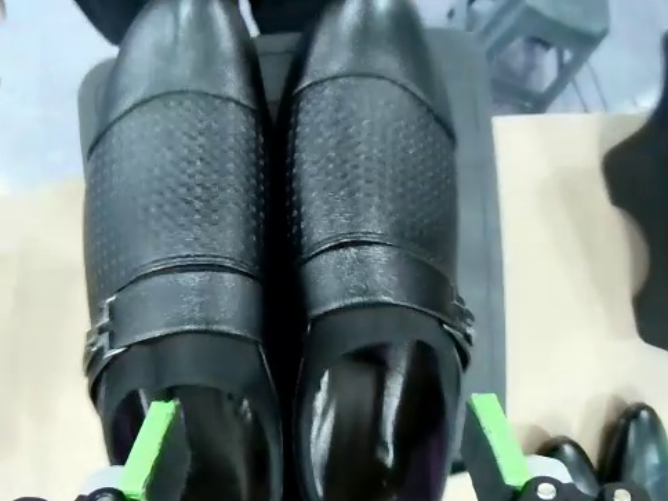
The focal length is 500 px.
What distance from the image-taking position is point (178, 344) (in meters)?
0.150

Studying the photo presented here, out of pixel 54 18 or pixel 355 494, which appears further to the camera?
pixel 54 18

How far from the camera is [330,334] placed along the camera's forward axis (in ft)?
0.519

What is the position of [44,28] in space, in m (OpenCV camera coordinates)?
(-0.761, -0.598, 1.082)

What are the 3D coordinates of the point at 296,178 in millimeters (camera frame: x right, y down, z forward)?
(-14, -28, 190)

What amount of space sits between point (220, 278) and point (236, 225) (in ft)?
0.069

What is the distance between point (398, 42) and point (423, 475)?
0.175m

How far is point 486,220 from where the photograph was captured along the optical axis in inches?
10.22

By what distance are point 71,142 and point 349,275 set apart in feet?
3.646

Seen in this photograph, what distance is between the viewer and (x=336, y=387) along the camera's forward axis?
0.513ft

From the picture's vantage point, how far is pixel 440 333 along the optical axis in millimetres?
164

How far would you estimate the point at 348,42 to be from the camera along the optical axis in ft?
0.657

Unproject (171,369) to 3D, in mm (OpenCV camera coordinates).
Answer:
(-50, 36, 146)

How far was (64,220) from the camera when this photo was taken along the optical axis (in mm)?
318

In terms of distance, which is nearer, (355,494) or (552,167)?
(355,494)

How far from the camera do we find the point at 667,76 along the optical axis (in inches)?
11.42

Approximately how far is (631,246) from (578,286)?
71 millimetres

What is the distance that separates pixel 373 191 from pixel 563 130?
288mm

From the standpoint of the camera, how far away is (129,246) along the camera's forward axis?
16.8 centimetres

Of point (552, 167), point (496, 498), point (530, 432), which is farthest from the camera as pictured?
point (552, 167)

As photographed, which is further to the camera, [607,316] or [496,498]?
[607,316]

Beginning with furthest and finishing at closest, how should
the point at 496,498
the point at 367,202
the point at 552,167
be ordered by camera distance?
the point at 552,167 → the point at 367,202 → the point at 496,498

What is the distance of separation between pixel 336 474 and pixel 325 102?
139 millimetres
